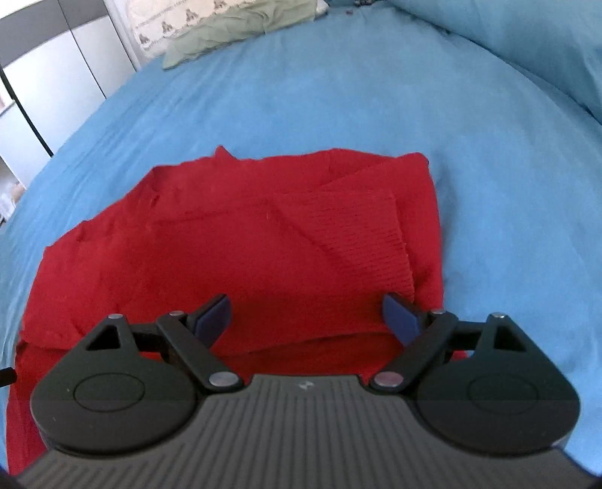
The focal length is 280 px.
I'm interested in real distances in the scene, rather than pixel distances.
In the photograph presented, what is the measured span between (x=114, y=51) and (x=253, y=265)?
62.35 inches

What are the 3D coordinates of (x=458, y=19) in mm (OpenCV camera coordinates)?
(271, -389, 327)

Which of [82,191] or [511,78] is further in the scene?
[82,191]

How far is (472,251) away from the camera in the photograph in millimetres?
141

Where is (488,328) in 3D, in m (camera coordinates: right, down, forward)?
(0.060, 0.029, 0.074)

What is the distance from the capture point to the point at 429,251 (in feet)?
0.492

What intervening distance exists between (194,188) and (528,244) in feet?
0.892

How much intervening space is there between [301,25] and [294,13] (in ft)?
0.323

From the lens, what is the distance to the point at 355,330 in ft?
0.422

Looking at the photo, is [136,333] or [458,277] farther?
[458,277]

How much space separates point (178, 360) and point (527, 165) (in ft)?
0.820

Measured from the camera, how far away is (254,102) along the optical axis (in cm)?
38.4

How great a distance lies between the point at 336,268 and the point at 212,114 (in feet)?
1.227

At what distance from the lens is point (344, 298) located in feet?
0.458

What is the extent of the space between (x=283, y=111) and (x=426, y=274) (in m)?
0.275

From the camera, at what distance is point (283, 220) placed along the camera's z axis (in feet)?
0.580

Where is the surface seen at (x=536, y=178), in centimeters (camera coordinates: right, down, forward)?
(17.4, -4.5, 15.5)

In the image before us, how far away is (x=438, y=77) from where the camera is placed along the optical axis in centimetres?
29.2

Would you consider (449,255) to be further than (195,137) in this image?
No

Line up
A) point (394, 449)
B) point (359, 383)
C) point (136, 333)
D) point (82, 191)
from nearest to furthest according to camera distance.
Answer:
point (394, 449) → point (359, 383) → point (136, 333) → point (82, 191)

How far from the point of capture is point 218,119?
379 mm

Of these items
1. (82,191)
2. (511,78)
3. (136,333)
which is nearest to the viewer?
(136,333)

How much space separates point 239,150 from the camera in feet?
0.945
